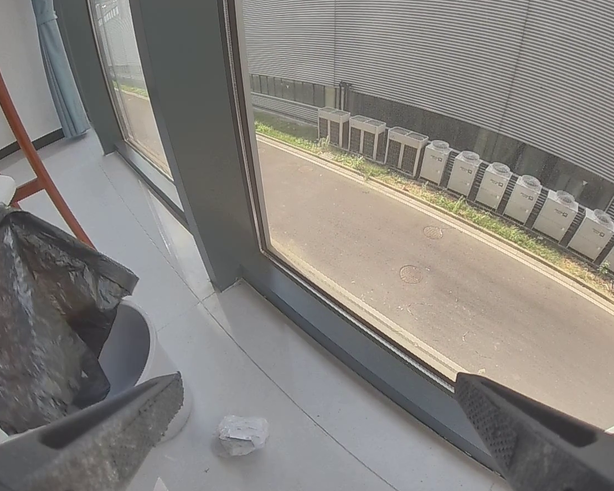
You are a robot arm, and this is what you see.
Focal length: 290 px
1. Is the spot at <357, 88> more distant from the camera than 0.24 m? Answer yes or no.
Yes.
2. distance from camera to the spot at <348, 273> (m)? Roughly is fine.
Approx. 0.57 m.
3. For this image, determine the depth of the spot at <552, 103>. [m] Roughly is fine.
Approx. 0.20 m.
